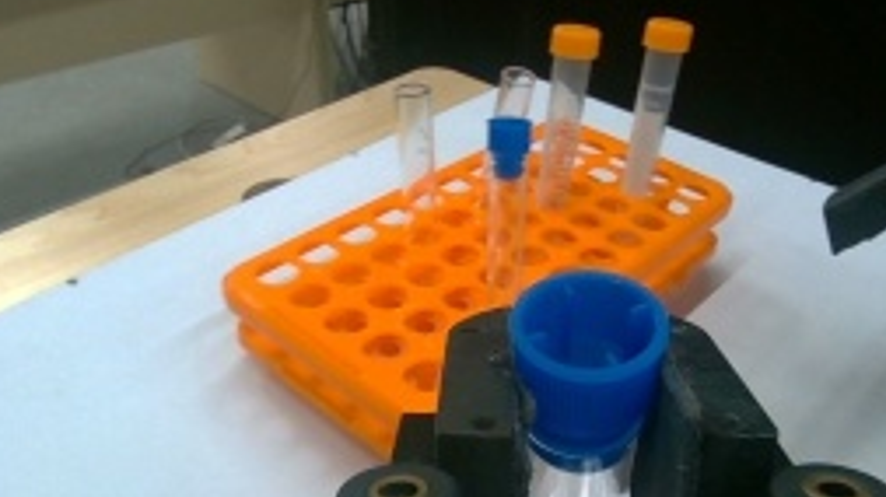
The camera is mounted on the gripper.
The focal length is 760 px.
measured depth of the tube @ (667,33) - 34.9cm
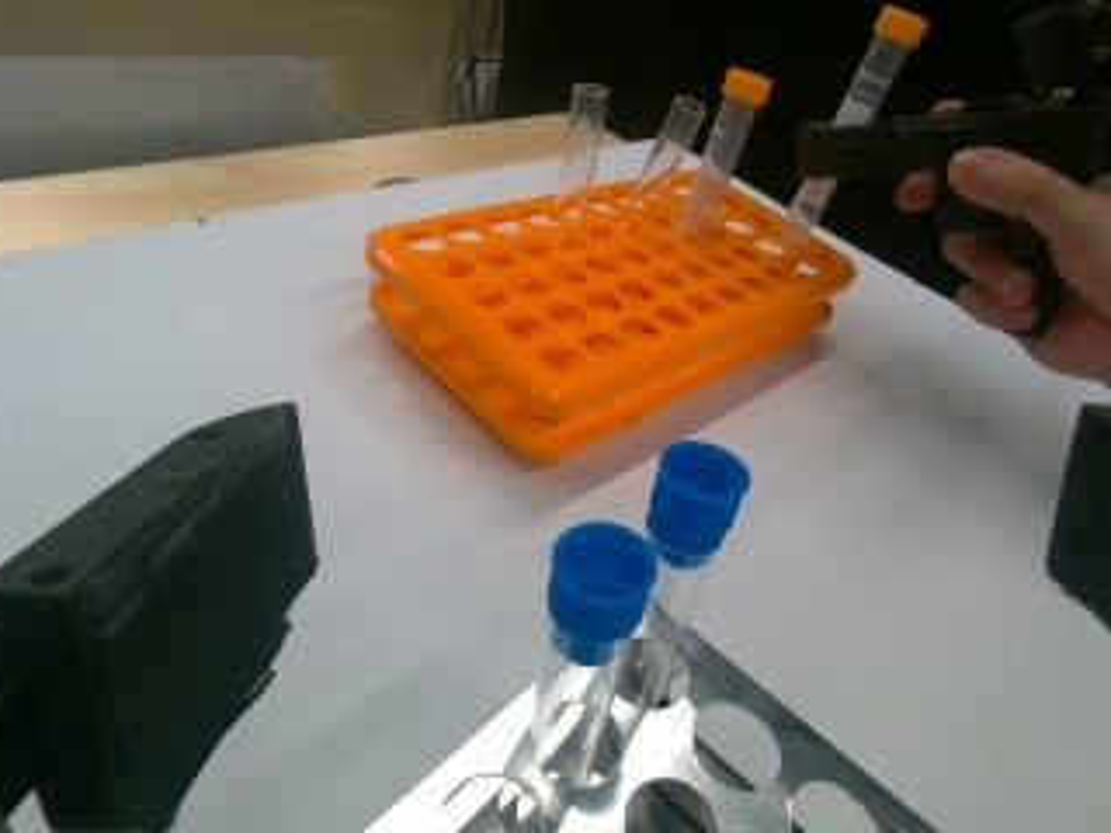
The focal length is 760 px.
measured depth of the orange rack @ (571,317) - 31.5cm
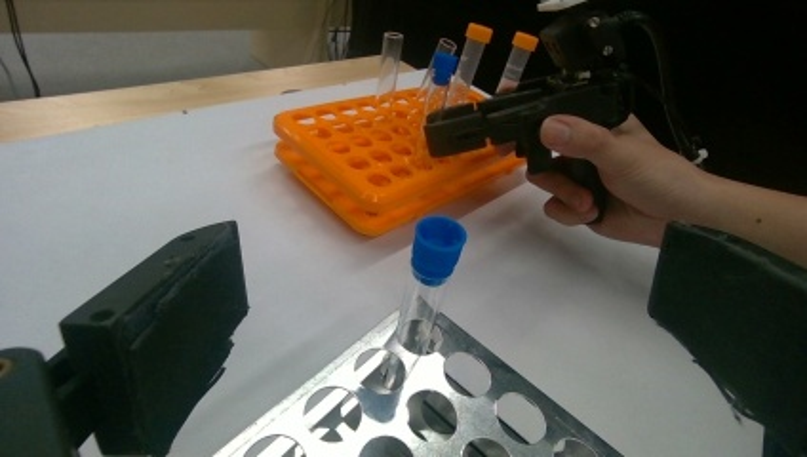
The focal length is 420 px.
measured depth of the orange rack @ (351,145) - 31.4cm
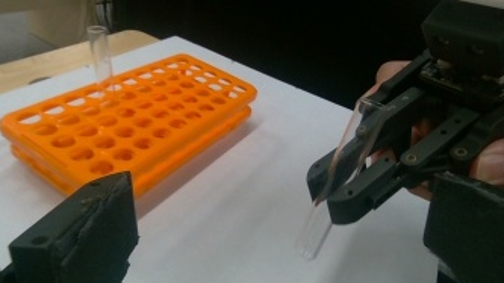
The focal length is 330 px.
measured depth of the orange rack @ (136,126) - 30.9cm
